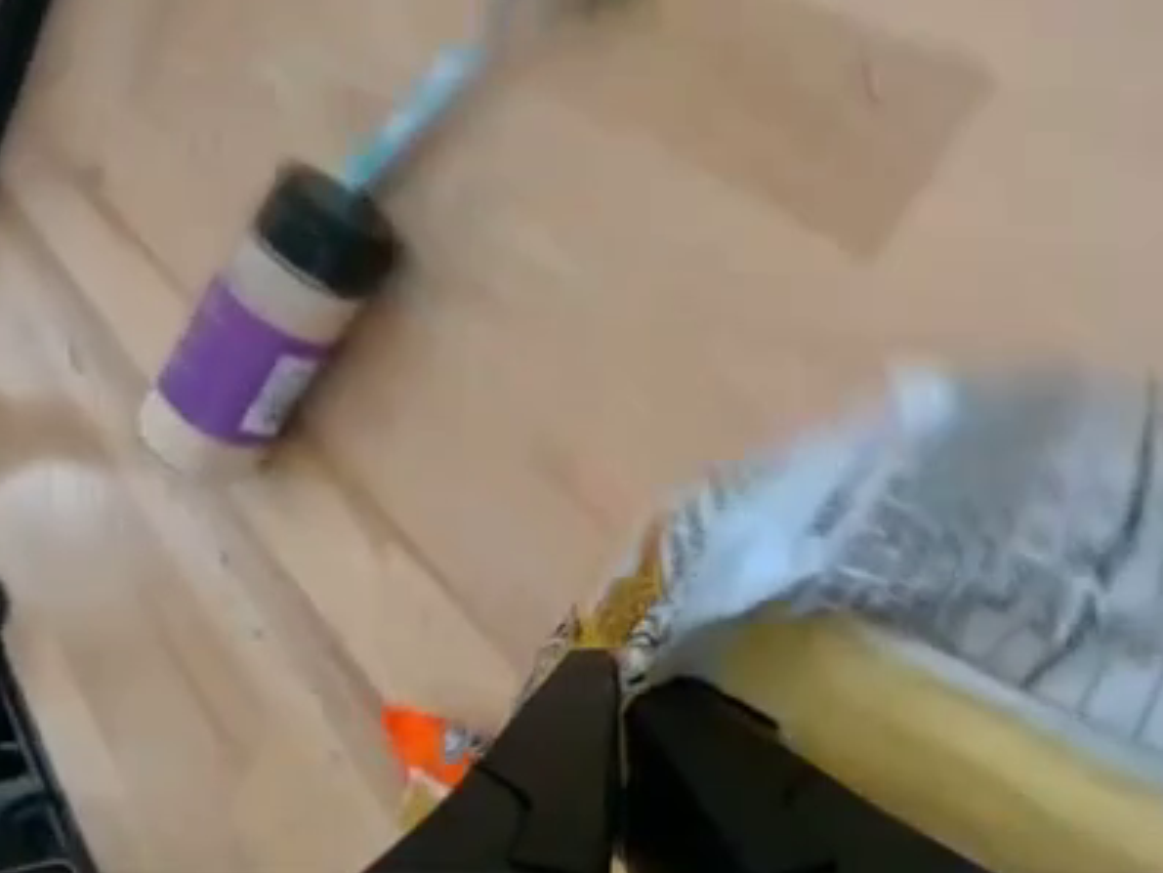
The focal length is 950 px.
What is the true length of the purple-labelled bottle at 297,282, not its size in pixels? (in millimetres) 115 mm
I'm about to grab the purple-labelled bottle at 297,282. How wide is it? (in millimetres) 46 mm
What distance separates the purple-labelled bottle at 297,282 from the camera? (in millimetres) 310 mm
